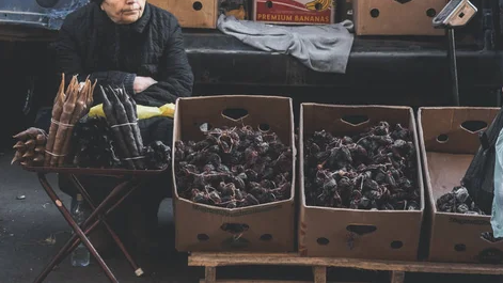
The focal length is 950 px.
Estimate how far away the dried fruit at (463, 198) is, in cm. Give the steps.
Endpoints: (436, 209), (484, 212)
Actual size ≈ 21.1 cm
Apparent size = sqrt((484 - 436)^2 + (212 - 209)^2) = 48 px
Depth = focal length * actual size / apparent size = 950 * 21.1 / 48 = 417.6 cm
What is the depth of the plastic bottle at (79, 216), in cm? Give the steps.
Endpoints: (80, 194), (80, 267)
Actual size ≈ 35.3 cm
Apparent size = 267 - 194 = 73 px
Depth = focal length * actual size / apparent size = 950 * 35.3 / 73 = 459.4 cm
